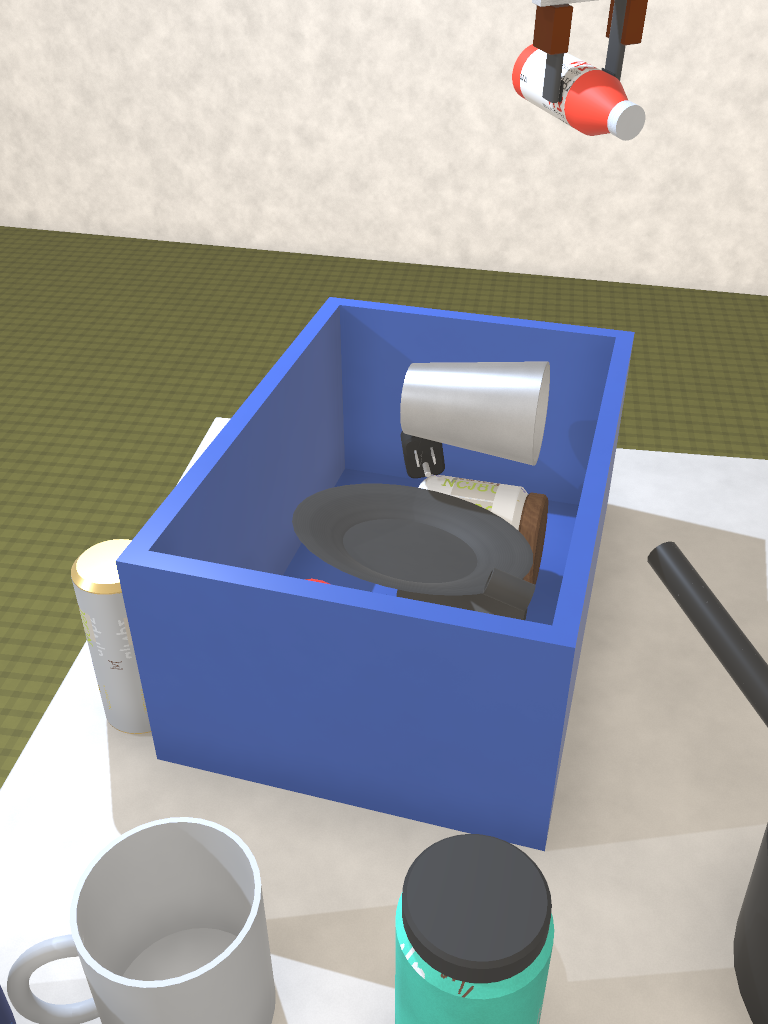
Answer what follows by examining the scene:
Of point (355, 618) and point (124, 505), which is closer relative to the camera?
point (355, 618)

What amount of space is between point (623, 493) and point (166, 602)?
1.610ft

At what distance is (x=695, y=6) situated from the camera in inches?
96.17

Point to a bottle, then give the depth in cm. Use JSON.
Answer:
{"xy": [581, 96], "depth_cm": 86.4}

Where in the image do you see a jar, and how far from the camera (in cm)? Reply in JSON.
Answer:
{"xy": [472, 935], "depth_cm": 40.3}

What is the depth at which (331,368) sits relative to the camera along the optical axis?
0.848m

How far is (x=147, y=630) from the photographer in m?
0.586

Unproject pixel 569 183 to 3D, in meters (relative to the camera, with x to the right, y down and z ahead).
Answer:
(0.520, -0.922, 2.763)

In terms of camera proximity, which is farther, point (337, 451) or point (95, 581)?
point (337, 451)

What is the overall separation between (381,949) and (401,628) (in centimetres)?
18.3

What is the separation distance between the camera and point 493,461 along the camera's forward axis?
0.888 metres

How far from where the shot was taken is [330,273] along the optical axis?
2953mm

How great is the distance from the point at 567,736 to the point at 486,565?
130mm

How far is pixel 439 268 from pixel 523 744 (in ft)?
8.467

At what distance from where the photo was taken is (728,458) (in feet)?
3.135

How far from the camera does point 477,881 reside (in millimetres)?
423

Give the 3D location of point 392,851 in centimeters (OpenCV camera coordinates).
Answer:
(0.5, 20.7, 60.0)

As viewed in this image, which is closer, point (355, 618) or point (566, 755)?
point (355, 618)

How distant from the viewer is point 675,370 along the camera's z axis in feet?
8.014
